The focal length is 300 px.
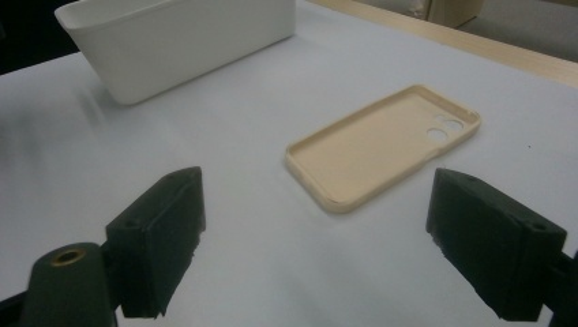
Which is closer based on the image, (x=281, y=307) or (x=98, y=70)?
(x=281, y=307)

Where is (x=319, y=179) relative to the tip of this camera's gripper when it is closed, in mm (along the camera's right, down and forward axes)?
(17, 6, 130)

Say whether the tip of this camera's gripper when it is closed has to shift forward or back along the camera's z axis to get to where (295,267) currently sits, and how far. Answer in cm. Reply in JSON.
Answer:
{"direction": "forward", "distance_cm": 8.2}

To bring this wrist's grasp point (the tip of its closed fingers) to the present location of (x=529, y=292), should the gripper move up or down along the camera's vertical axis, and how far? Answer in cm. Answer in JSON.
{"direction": "down", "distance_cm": 2.2}

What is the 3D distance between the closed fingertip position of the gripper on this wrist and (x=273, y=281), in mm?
105

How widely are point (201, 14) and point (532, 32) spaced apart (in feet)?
7.203

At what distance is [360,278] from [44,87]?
451mm

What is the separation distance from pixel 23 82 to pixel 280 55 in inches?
13.76

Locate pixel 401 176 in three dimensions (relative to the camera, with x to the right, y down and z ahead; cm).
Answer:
(8.9, 1.0, 23.4)

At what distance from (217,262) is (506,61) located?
42.0 cm

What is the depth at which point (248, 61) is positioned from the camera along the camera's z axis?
388 millimetres

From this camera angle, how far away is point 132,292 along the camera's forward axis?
0.218 ft

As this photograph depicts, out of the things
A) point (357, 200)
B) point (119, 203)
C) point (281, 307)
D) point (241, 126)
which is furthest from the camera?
point (241, 126)

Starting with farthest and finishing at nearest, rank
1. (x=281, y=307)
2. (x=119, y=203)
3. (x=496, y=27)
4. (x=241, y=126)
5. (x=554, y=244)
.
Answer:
(x=496, y=27) → (x=241, y=126) → (x=119, y=203) → (x=281, y=307) → (x=554, y=244)

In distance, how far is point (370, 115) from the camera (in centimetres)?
29.2

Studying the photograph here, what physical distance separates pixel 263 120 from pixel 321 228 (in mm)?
136

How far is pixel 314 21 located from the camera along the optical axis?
1.502ft

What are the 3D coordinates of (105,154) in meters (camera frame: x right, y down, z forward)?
(-0.178, -0.009, 0.287)

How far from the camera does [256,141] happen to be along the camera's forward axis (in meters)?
0.282

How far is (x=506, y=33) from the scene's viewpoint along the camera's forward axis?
177.7cm

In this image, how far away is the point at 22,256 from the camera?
21.7cm

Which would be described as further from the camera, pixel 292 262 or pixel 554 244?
pixel 292 262

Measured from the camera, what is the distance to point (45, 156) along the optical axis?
29.3 centimetres

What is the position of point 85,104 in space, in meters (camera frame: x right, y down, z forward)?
(-0.242, -0.071, 0.351)

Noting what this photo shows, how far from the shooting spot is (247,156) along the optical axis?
26.9cm

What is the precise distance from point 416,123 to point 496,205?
22.5 cm

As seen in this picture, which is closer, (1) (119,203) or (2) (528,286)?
(2) (528,286)
